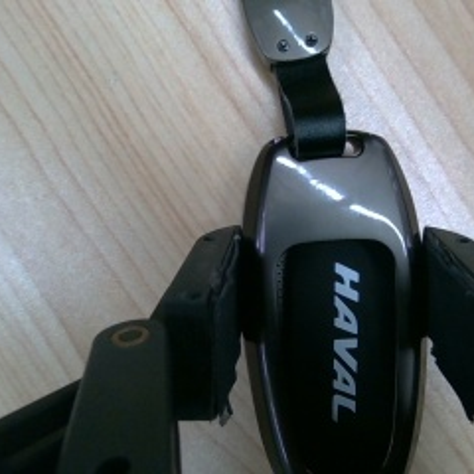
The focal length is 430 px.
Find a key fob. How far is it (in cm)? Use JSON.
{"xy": [332, 334], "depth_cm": 8.3}
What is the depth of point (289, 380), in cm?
8.4
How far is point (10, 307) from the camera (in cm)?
10.8
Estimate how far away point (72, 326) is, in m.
0.109
